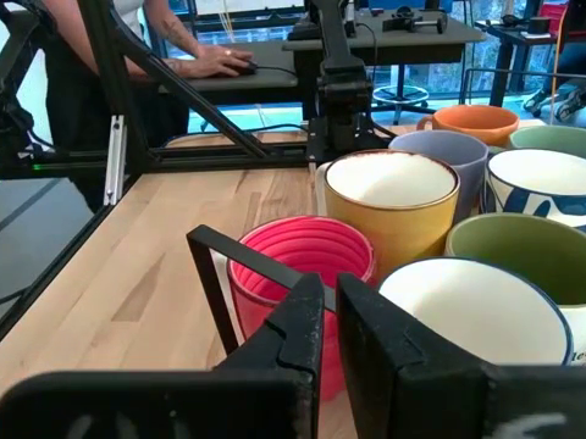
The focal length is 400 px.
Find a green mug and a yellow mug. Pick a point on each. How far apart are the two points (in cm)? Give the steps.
Green mug: pixel (580, 142), depth ~ 37.4 cm
Yellow mug: pixel (387, 189), depth ~ 29.9 cm
Offset in the image plane ~ 20.9 cm
Depth offset = 37.4 - 29.9 = 7.5 cm
Distance = sqrt(offset in the image plane**2 + depth offset**2) = sqrt(20.9**2 + 7.5**2) = 22.2 cm
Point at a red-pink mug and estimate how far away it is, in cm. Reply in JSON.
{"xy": [316, 244], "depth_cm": 25.6}
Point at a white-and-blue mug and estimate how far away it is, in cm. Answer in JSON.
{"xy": [552, 184], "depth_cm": 28.7}
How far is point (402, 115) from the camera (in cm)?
316.4
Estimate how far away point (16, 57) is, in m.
0.704
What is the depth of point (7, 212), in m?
2.522
